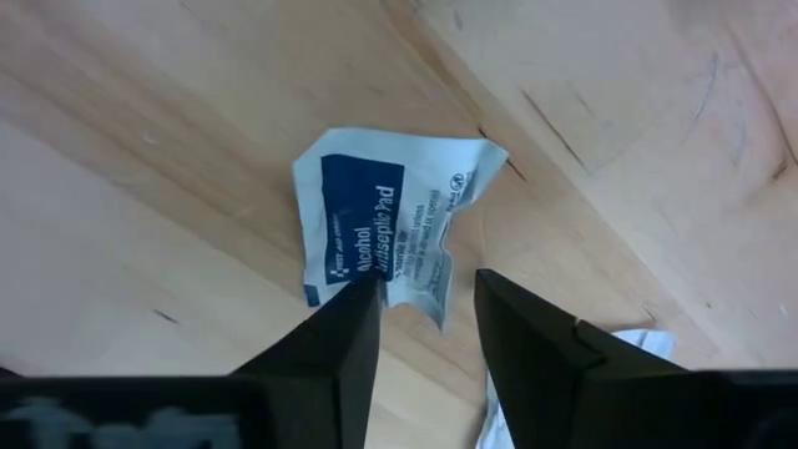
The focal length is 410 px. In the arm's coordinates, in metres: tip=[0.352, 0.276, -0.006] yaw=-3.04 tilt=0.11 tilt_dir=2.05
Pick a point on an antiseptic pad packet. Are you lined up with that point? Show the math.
Antiseptic pad packet: pixel (388, 231)
Where the gripper would land: (436, 291)
Gap right in the picture ≈ -0.013 m
Gap up in the picture ≈ 0.020 m
Picture right, in the arm's axes = (cos(yaw), sin(yaw)) = (cos(-3.04), sin(-3.04)) = (-0.995, -0.101)
Picture up, in the arm's axes = (-sin(yaw), cos(yaw)) = (0.101, -0.995)
Move = gap right · picture right + gap up · picture up = -0.013 · (-0.995, -0.101) + 0.020 · (0.101, -0.995) = (0.015, -0.019) m
New position = tip + move = (0.352, 0.276) + (0.015, -0.019) = (0.367, 0.257) m
Length of the move = √(0.015² + (-0.019)²) = 0.024 m
Lined up (within 0.02 m)? 0.024 ≥ 0.02, so no
